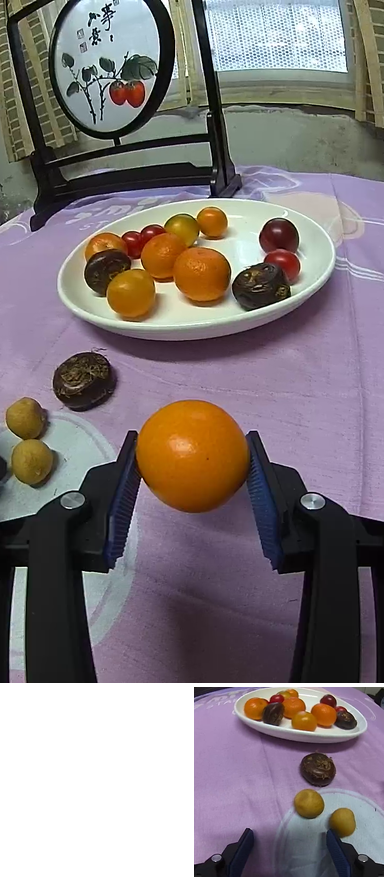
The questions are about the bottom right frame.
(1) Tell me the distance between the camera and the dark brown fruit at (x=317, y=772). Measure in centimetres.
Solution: 14.1
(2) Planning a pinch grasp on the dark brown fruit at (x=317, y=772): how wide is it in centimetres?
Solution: 4.1
